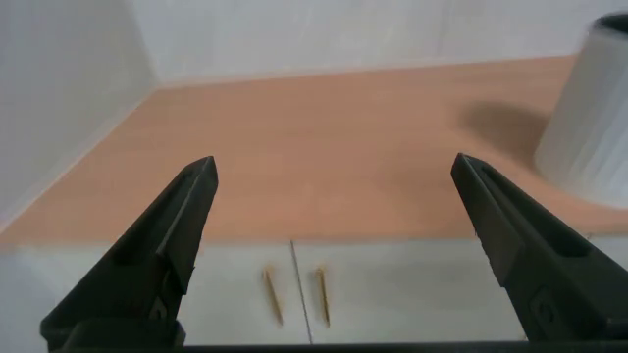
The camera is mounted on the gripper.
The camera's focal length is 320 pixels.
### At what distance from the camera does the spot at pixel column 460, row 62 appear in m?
Around 0.857 metres.

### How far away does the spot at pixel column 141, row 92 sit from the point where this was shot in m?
0.837 metres from the camera.

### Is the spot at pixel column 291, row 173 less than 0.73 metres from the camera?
yes

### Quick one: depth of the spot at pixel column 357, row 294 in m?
The spot at pixel column 357, row 294 sits about 0.519 metres away.

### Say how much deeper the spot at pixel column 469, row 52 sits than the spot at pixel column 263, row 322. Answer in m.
0.244 metres.

